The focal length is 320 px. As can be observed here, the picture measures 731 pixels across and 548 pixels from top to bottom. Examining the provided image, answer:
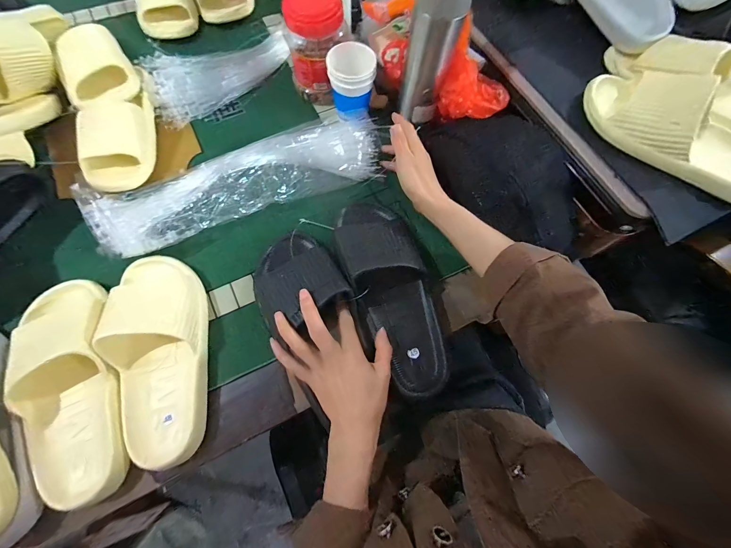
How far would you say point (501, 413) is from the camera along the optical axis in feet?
1.45

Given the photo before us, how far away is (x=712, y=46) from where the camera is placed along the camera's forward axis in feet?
1.28

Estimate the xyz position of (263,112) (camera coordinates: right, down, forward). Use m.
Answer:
(-0.179, -0.284, 0.556)

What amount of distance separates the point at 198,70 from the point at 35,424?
1.831 ft

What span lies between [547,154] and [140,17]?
77.7cm

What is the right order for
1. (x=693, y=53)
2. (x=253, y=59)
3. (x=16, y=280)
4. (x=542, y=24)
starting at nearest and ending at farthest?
(x=693, y=53), (x=16, y=280), (x=542, y=24), (x=253, y=59)

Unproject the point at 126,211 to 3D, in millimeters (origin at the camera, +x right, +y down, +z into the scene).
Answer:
(-315, -83, 415)

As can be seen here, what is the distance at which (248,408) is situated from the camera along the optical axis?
0.38 meters

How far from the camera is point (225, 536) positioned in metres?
0.91

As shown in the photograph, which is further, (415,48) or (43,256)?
(43,256)

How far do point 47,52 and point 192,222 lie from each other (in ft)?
1.24

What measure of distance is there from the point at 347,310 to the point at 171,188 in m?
0.32

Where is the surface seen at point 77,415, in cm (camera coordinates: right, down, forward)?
(-32.8, 16.1, 36.0)

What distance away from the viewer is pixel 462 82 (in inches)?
17.85

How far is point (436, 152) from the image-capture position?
1.549 ft

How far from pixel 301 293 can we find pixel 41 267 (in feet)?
1.41

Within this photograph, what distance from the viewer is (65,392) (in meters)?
0.37

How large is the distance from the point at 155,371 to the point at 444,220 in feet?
1.30

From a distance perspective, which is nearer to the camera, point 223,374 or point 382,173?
point 223,374

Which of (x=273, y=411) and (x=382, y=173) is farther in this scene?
(x=382, y=173)

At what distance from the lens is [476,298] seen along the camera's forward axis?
1.411 feet

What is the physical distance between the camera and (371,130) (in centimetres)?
48.1

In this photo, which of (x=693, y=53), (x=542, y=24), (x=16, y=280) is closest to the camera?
(x=693, y=53)
